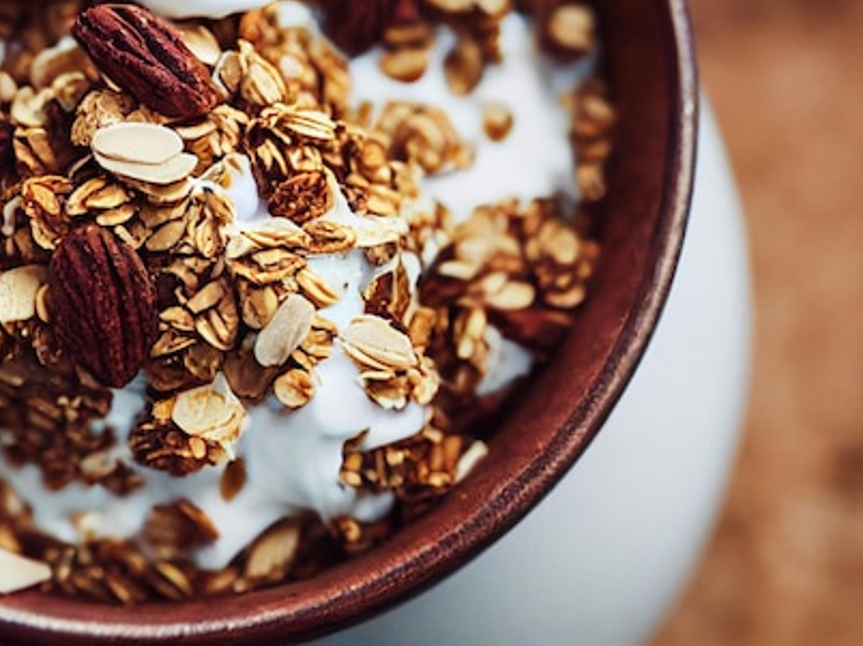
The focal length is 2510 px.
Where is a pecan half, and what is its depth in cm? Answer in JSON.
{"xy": [101, 305], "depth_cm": 36.7}
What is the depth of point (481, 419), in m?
0.407
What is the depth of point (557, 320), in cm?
40.6
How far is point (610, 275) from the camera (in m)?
0.405
